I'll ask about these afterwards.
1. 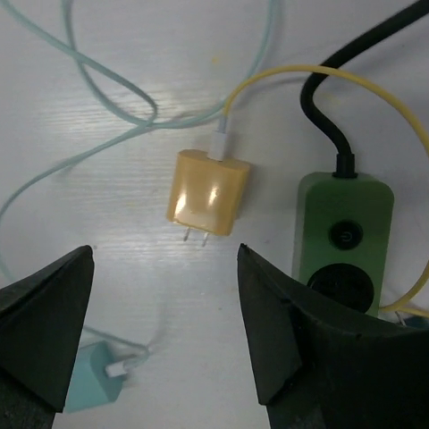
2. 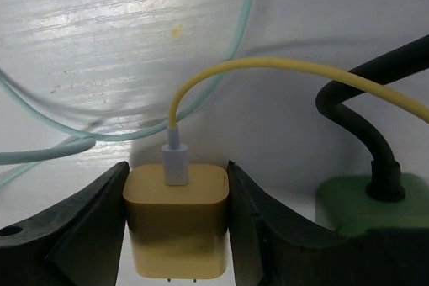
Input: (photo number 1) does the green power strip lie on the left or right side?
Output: right
